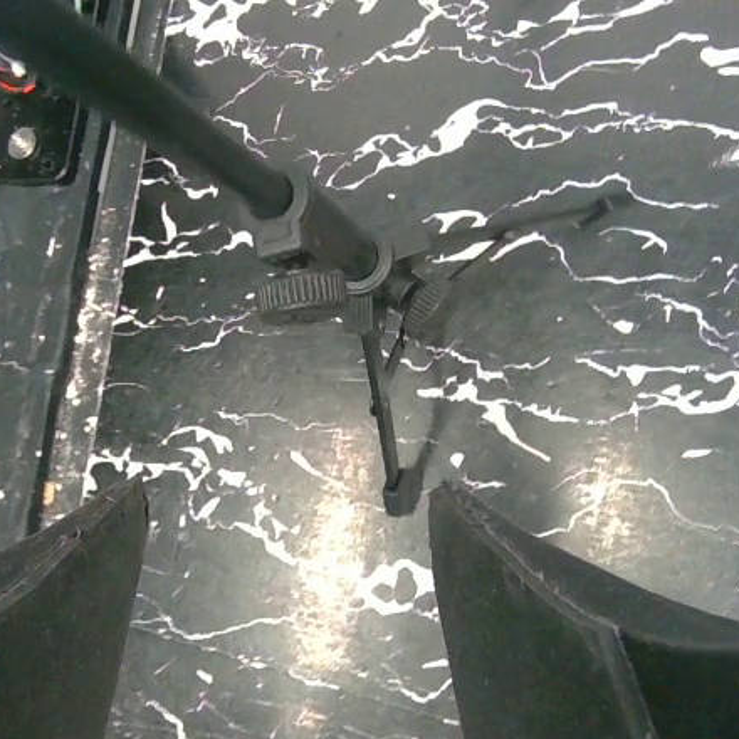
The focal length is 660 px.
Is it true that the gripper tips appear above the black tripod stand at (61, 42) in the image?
No.

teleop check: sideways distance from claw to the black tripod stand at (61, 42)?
Should be 3.1 cm to the left.

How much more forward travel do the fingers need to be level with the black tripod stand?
I'd say 1.6 cm.

